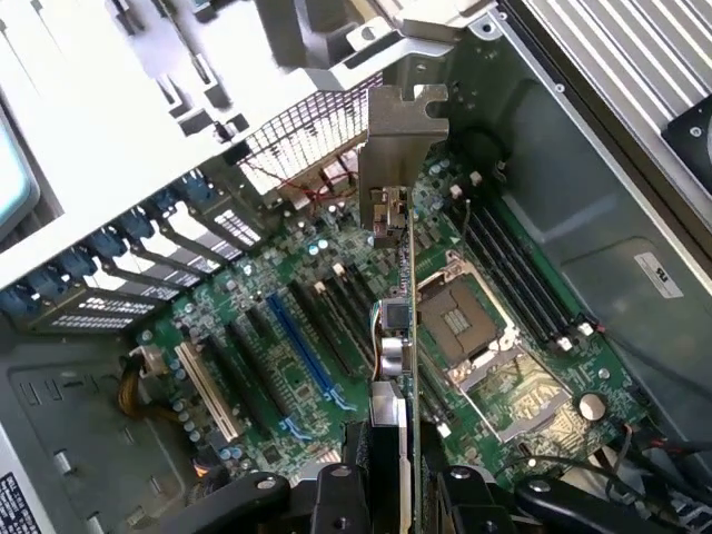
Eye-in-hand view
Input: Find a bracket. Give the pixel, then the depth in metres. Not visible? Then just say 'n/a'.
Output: <403, 134>, 0.11 m
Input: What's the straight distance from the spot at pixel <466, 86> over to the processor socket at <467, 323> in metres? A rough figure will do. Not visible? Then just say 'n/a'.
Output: 0.18
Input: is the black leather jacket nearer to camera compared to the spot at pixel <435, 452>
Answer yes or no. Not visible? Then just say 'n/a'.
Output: n/a
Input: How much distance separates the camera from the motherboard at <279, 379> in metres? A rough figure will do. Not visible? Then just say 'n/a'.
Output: 0.36
